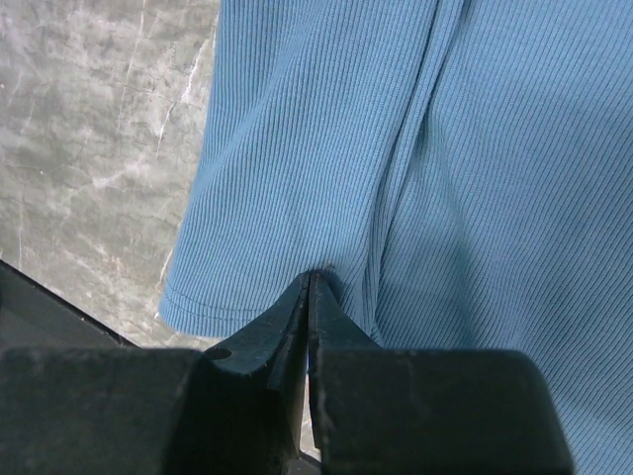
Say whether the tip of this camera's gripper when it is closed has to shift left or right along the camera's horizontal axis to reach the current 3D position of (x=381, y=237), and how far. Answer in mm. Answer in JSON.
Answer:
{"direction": "right", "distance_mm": 25}

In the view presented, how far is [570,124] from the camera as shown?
0.111 metres

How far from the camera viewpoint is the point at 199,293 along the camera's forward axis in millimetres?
159

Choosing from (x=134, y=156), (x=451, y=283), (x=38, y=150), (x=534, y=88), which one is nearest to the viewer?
(x=534, y=88)

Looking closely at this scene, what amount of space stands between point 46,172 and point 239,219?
13.2 cm

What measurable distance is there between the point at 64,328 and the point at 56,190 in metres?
0.096

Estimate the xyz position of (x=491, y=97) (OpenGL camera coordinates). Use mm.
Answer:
(50, 41, -115)

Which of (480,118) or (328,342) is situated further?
(480,118)

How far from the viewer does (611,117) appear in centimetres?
10.7

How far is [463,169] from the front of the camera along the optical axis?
123 mm

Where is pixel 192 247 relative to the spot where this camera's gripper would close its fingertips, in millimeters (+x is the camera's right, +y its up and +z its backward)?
(-48, 14, -7)

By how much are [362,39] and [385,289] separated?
85 mm

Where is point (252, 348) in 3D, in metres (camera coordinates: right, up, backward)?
(-0.015, -0.023, -0.080)

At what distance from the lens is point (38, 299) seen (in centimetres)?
24.8

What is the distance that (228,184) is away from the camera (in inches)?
5.69

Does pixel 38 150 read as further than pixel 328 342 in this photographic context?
Yes

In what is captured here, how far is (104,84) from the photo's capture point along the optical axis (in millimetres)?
170

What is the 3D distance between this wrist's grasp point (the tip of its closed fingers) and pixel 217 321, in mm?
44

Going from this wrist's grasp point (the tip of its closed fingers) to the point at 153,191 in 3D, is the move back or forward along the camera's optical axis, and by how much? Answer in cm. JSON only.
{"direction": "forward", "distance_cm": 3.3}

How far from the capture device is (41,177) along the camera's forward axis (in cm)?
20.8

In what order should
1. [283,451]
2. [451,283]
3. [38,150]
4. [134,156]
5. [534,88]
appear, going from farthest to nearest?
1. [38,150]
2. [134,156]
3. [451,283]
4. [534,88]
5. [283,451]

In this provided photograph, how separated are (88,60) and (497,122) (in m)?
0.170

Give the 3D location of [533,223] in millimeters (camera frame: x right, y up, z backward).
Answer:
(65, 4, -120)

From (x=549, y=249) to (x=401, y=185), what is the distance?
0.050 m

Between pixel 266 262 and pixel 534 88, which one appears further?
pixel 266 262

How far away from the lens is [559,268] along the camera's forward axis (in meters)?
0.120

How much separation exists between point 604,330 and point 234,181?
131 mm
